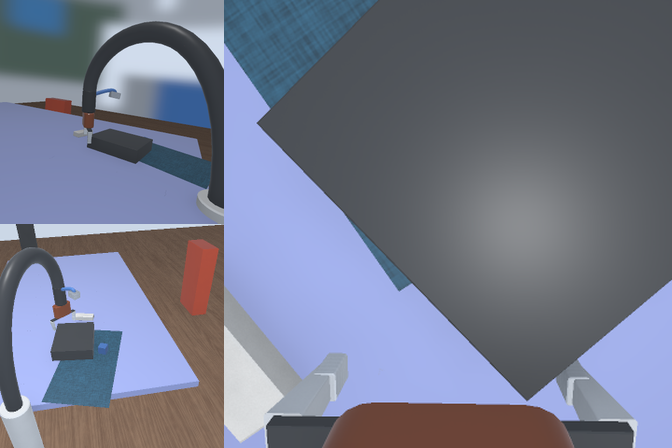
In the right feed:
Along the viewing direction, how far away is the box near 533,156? Roughly 5.3 in.
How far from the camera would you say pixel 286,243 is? Roughly 7.4 in.
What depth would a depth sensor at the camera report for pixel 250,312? Roughly 7.6 in.
